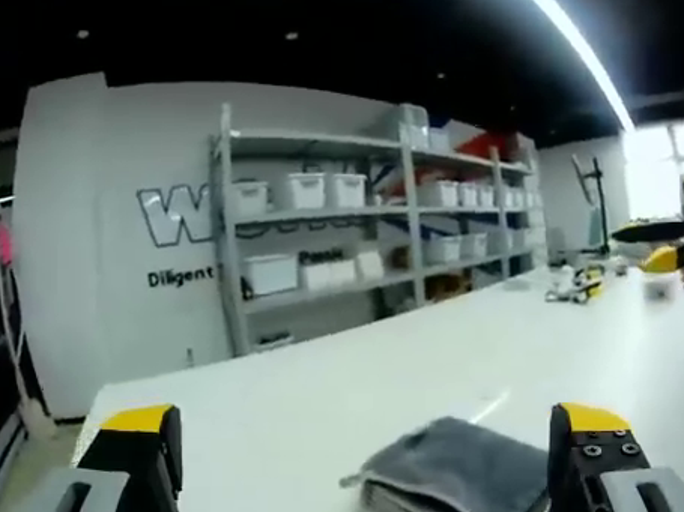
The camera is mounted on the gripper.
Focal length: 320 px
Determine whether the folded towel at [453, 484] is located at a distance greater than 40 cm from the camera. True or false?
False.
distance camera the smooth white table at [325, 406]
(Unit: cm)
54.1 cm.
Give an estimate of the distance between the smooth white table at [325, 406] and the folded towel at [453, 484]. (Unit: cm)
34.7 cm.
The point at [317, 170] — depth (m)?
2.799 m.
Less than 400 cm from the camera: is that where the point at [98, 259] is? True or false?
True.
